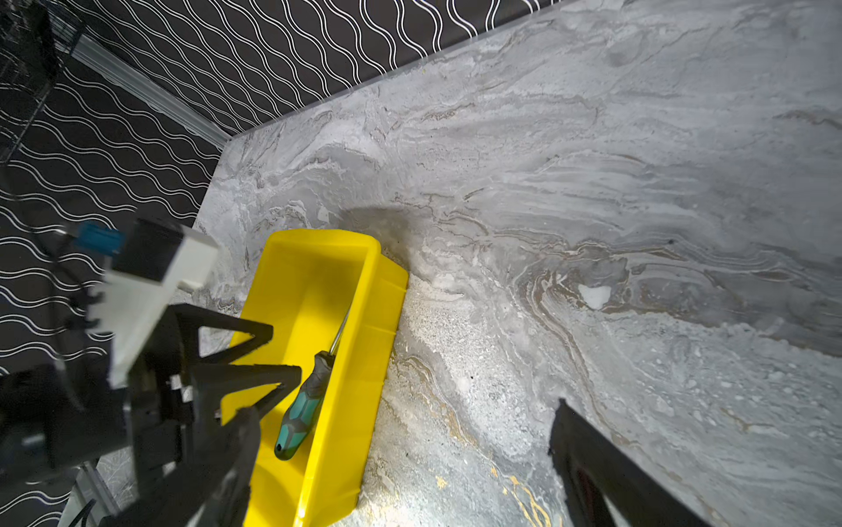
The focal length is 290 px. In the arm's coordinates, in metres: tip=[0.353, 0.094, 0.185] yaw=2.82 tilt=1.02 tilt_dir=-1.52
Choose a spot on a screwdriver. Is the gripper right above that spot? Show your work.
Screwdriver: at (299, 418)
Going straight down, the gripper lands at: (518, 414)
Offset right in the picture ≈ -0.211 m
Offset up in the picture ≈ -0.003 m
Picture right, in the arm's axes = (cos(yaw), sin(yaw)) = (cos(2.82), sin(2.82)) = (-0.949, 0.316)
Picture up, in the arm's axes = (-sin(yaw), cos(yaw)) = (-0.316, -0.949)
Move = offset right · picture right + offset up · picture up = -0.211 · (-0.949, 0.316) + (-0.003) · (-0.316, -0.949) = (0.201, -0.064) m
Goal = tip + move = (0.353, 0.094) + (0.201, -0.064) = (0.554, 0.030) m
Distance to move = √(0.201² + (-0.064)²) = 0.211 m
Lined up (within 0.02 m)? 0.211 ≥ 0.02, so no
